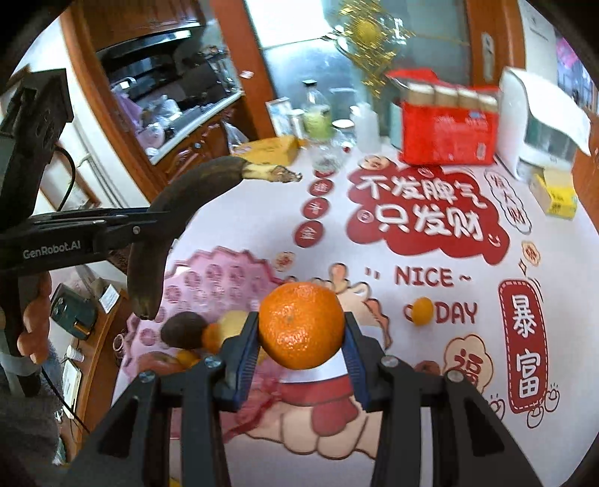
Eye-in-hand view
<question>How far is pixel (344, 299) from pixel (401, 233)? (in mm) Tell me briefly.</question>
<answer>152 mm or so.</answer>
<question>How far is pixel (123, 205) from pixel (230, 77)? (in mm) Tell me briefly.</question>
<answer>1647 mm or so.</answer>
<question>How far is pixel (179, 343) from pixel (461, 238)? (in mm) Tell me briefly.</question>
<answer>476 mm or so.</answer>
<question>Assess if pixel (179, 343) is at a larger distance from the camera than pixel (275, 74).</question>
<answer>No.</answer>
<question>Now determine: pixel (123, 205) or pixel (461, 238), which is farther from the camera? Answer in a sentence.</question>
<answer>It's pixel (123, 205).</answer>
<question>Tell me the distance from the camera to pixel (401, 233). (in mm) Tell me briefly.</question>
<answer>Depth: 357 mm.</answer>
